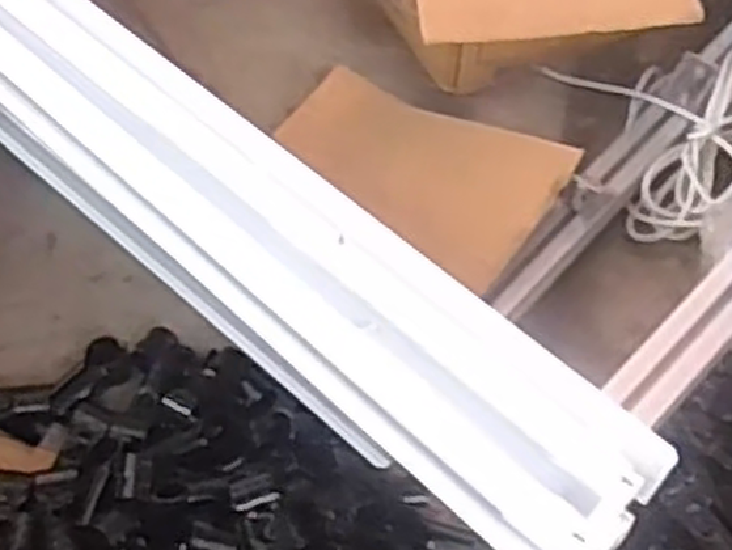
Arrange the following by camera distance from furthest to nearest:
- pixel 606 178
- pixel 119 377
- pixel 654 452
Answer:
1. pixel 606 178
2. pixel 119 377
3. pixel 654 452

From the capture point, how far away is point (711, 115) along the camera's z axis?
3.462 ft

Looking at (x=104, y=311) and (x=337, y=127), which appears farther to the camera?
(x=337, y=127)

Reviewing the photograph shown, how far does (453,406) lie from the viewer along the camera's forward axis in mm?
692

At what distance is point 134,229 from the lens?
803 millimetres

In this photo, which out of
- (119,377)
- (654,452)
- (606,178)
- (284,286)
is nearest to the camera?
(654,452)

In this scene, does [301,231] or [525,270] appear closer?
[301,231]

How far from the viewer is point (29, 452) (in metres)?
0.858

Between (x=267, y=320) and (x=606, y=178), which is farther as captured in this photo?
(x=606, y=178)

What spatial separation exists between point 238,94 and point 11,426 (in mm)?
428

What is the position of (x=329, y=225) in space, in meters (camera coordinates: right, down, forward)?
(-0.027, -0.036, 0.757)

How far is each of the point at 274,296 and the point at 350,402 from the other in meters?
0.093

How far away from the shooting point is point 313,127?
106.6 cm

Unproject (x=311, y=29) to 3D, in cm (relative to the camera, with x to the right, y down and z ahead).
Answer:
(-6.3, -28.4, 119.0)

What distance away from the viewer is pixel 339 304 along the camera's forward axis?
28.58 inches

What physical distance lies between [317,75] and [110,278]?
13.19 inches

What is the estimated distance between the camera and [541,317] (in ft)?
3.084

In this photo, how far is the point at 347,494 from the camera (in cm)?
82.6

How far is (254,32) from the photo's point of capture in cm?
118.1

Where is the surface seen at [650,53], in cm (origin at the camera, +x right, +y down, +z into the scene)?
(31.6, -24.9, 118.1)

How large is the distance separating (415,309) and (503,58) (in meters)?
0.443

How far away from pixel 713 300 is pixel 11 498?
551 mm

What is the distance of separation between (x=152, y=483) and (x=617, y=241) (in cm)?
50.1
